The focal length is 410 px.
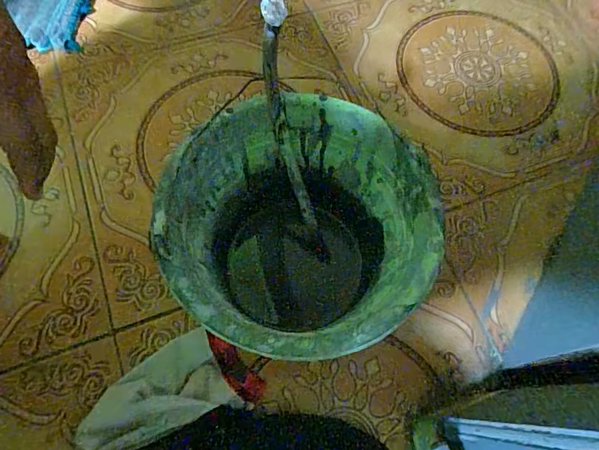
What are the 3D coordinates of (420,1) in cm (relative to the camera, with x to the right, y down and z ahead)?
(19.8, -36.5, 67.6)

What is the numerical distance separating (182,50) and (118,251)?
0.331 metres

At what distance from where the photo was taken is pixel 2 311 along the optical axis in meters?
0.466

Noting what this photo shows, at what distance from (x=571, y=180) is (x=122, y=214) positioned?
0.600m

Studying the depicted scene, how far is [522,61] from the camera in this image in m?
0.653

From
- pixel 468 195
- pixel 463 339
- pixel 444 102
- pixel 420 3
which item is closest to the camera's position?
pixel 463 339

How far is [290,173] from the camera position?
44.2 cm

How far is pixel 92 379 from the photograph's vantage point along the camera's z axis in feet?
1.467

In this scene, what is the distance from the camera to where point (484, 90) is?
624 mm

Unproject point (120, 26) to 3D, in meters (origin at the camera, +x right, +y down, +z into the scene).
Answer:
(-0.283, -0.314, 0.653)

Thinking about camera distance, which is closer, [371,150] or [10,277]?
[371,150]

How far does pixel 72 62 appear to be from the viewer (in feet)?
2.030

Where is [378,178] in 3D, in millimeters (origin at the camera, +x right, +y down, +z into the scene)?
(84, -49, 442)

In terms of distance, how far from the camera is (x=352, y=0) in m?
0.682

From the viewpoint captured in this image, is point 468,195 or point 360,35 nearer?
point 468,195

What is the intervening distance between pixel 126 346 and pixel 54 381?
3.09 inches

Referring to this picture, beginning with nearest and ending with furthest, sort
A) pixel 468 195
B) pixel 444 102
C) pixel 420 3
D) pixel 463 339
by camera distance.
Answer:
1. pixel 463 339
2. pixel 468 195
3. pixel 444 102
4. pixel 420 3

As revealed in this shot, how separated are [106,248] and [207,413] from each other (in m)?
0.230

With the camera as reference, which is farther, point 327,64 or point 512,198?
point 327,64

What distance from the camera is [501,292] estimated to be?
0.506 metres

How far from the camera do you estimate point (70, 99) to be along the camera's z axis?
59.7 centimetres

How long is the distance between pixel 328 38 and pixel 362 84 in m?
0.103

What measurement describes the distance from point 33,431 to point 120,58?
0.509 m
